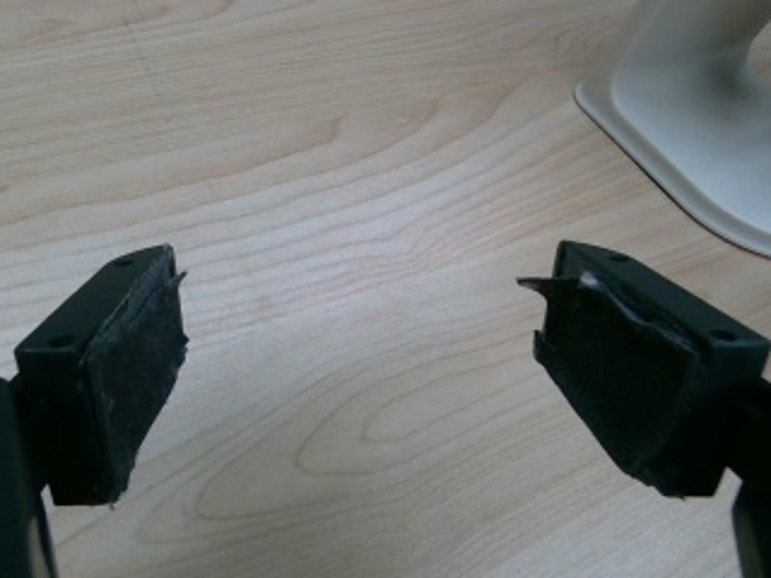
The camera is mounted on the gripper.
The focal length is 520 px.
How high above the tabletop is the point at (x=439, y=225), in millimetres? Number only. 0
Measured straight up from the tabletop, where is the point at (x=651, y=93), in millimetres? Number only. 15
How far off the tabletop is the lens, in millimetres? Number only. 151
